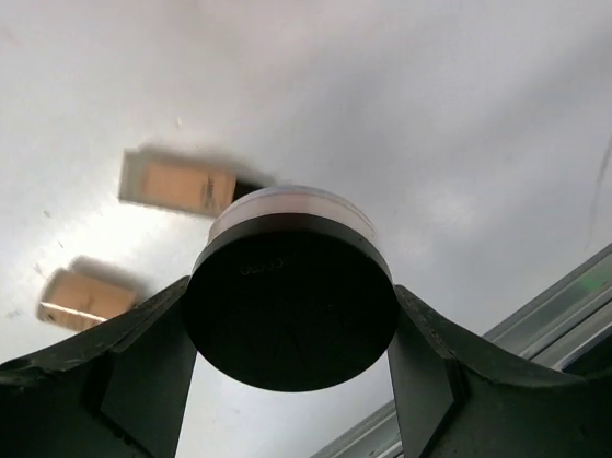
In this picture, how far from the camera is pixel (514, 210)?
34.1 centimeters

In this picture, how far from the camera is the round black compact at pixel (286, 327)?
12.1 centimeters

In this picture, how far from the camera is pixel (351, 390)?
35.0 centimeters

In this picture, how far from the camera is pixel (89, 128)?
28.2 centimeters

In this picture, how far from the camera is pixel (607, 114)?
33.8 centimeters

In this picture, how far from the camera is pixel (422, 73)?
30.9 centimeters

